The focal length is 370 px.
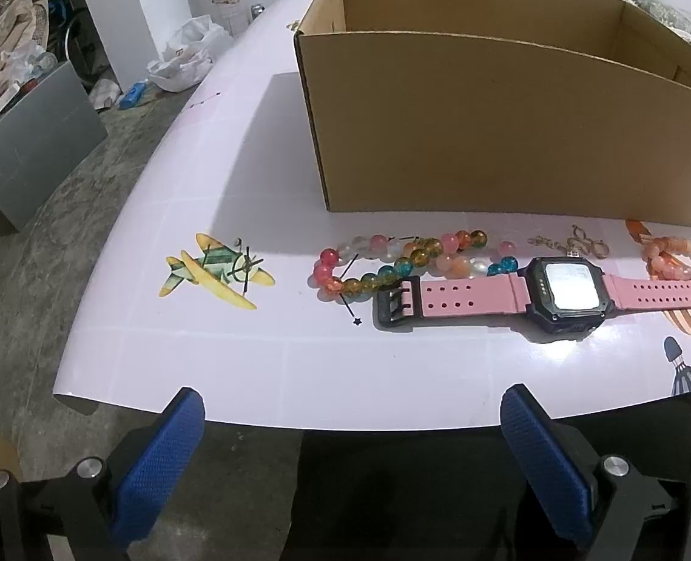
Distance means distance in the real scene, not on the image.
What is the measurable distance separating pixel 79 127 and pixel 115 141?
17.4 centimetres

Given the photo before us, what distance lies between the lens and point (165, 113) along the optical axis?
1.257 meters

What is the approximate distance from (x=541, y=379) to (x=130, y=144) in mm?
1454

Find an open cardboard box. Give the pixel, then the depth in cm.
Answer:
[503,133], 16.3 cm

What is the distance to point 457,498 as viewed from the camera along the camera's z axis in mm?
140

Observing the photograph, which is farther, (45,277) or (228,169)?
(45,277)

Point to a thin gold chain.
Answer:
(575,246)

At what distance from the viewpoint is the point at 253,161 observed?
25.9 centimetres

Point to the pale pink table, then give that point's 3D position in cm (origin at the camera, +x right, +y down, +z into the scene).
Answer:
(229, 193), at (-8.0, -6.0, 24.3)

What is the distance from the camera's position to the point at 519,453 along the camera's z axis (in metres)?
0.090

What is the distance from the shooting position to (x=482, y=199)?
0.674ft

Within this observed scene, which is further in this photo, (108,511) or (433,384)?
(433,384)

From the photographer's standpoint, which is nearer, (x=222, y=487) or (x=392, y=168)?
(x=392, y=168)

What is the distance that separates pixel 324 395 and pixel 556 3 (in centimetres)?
39.5

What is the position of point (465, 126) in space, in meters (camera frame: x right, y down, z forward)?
(0.057, -0.074, 0.162)

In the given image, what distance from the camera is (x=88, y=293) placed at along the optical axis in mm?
214

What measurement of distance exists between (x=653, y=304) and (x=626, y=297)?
2.4 centimetres

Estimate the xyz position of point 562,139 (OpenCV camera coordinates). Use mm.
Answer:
(111, -73, 159)

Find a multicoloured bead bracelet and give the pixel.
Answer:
(400, 264)

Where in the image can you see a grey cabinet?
(35, 144)

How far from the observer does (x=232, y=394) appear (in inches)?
6.61

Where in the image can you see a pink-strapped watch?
(544, 293)

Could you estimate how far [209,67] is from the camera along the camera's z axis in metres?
1.350
